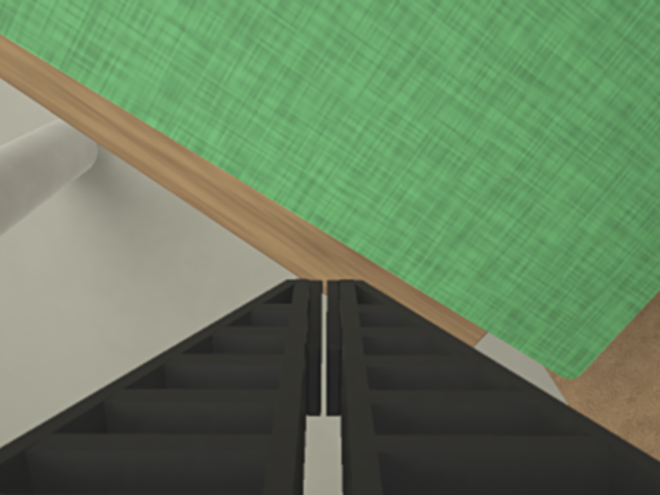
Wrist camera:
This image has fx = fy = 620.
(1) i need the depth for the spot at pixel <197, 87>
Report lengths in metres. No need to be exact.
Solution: About 0.38 m.
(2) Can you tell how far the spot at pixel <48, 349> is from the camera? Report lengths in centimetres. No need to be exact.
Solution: Estimated at 113 cm.
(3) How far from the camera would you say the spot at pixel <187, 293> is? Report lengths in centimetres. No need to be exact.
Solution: Somewhere near 110 cm.
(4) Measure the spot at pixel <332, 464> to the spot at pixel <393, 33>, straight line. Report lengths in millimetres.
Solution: I get 1046 mm.
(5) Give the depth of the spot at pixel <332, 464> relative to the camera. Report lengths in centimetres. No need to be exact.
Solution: Roughly 125 cm from the viewpoint.
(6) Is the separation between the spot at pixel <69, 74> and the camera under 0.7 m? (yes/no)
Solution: yes
